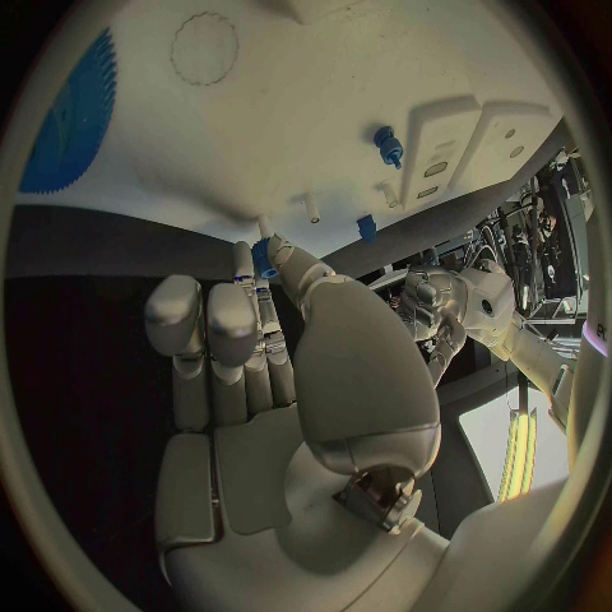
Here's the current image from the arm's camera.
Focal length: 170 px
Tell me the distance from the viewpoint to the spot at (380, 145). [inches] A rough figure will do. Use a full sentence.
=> The spot at (380, 145) has a depth from the camera of 3in.
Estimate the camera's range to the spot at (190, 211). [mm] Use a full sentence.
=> The depth of the spot at (190, 211) is 91mm.
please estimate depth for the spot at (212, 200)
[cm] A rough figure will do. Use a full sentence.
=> The distance from the camera to the spot at (212, 200) is 9cm.
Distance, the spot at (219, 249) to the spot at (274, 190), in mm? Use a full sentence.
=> The Euclidean distance from the spot at (219, 249) to the spot at (274, 190) measures 79mm.
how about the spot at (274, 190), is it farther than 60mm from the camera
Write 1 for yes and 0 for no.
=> 1
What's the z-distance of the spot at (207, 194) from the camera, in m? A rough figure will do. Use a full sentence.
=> The spot at (207, 194) sits 0.09m from the camera.
